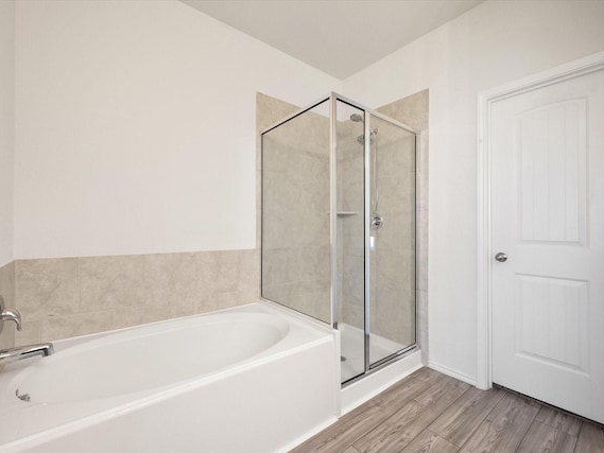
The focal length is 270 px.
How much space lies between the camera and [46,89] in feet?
4.54

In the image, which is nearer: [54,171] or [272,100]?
[54,171]

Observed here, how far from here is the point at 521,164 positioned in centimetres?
175

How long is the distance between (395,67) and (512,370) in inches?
96.4

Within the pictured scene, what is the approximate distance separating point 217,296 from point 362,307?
3.43 ft

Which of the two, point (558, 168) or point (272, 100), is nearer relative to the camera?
point (558, 168)

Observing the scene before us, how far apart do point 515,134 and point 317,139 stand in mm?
1259

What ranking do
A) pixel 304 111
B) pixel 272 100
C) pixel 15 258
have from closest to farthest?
pixel 15 258, pixel 304 111, pixel 272 100

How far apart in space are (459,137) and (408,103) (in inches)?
21.2

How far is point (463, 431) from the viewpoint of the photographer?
1.48 m

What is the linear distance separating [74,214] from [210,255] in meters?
0.80

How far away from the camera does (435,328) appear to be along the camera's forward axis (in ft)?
6.99

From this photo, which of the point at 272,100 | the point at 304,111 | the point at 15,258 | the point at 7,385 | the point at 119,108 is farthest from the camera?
the point at 272,100

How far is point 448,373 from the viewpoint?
2.04 meters

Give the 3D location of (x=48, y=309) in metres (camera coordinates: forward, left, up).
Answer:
(1.39, 1.35, -0.44)

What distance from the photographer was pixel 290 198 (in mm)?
2215

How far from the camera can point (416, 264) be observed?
2.25 meters

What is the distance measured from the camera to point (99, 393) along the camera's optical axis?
136 centimetres

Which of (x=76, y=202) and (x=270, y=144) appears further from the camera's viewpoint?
(x=270, y=144)

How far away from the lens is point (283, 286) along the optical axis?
2.17 metres

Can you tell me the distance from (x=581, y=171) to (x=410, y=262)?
1133mm

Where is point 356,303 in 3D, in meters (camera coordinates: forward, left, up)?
(1.95, -0.38, -0.56)

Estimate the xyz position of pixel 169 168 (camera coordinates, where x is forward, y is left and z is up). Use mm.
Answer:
(1754, 876, 382)
